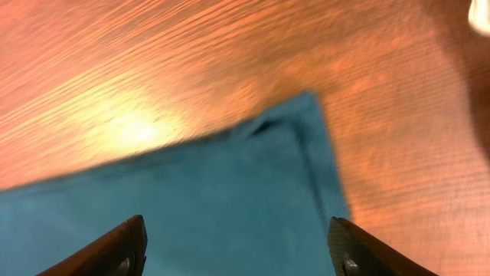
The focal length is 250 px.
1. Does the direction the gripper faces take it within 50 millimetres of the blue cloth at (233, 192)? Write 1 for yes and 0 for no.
1
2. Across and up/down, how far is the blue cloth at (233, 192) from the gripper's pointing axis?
Left by 0.6 centimetres, down by 2.8 centimetres
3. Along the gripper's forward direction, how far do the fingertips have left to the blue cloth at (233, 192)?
About 5.9 centimetres
